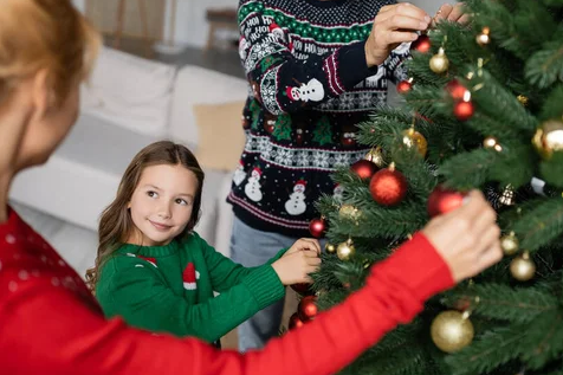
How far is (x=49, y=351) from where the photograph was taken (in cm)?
61

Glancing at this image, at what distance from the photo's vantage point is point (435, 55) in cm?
92

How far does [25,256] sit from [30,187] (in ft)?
9.44

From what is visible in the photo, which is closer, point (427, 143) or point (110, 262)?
point (427, 143)

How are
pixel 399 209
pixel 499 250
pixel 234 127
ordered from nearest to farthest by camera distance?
pixel 499 250
pixel 399 209
pixel 234 127

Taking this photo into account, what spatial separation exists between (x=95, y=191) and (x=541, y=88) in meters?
2.72

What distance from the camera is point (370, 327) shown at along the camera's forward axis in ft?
2.19

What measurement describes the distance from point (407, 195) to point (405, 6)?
302 millimetres

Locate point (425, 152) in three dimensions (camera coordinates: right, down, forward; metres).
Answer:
(0.20, -0.05, 0.94)

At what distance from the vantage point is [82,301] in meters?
0.71

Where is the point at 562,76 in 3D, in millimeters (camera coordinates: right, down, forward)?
(322, -127, 752)

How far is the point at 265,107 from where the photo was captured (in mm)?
1305

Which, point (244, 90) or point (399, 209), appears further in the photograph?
point (244, 90)

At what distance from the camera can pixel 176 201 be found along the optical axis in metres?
1.33

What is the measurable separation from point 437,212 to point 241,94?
2708mm

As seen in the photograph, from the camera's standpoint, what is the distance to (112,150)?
3424 mm

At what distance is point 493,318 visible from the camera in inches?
34.5

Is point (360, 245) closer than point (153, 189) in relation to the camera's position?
Yes

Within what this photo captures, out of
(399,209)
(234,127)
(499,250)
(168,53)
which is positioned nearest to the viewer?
(499,250)

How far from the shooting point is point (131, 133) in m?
3.66

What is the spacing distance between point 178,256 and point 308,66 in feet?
1.49

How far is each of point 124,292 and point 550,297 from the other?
709 millimetres

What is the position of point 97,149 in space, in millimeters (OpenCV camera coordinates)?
(-932, -192, 3419)
